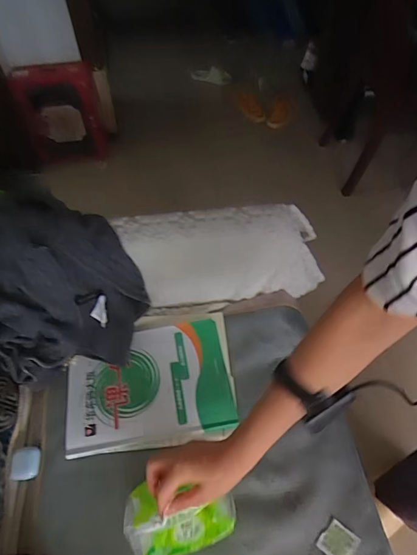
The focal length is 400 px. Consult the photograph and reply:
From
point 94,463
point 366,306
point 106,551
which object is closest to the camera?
point 366,306

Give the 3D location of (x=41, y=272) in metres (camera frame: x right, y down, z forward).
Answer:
(-0.290, -0.008, 0.695)

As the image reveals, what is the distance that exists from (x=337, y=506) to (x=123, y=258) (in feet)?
1.775

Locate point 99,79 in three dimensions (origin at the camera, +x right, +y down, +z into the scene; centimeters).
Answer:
(-49.2, -89.5, 181.0)

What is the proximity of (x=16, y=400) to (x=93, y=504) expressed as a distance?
226 mm

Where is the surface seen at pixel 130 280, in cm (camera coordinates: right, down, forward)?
(-14.4, 0.5, 74.3)

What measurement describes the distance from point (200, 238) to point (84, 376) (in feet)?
1.096

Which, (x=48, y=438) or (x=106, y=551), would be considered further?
(x=48, y=438)

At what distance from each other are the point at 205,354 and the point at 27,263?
361mm

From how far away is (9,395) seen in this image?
2.269 ft

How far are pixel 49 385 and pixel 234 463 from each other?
419mm

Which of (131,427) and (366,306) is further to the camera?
(131,427)

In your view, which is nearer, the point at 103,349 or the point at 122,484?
the point at 122,484

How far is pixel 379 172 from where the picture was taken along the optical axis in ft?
5.615

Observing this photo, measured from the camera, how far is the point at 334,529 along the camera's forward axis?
609 mm

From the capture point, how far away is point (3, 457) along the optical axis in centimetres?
64.5

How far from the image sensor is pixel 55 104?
1815 mm

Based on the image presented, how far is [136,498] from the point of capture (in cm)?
59.7

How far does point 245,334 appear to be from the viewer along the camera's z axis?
0.799 m

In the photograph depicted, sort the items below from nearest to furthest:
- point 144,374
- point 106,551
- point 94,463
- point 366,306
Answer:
point 366,306 < point 106,551 < point 94,463 < point 144,374

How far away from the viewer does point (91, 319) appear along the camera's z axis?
74.9 cm

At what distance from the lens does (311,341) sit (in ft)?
1.442

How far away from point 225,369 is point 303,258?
0.261 metres
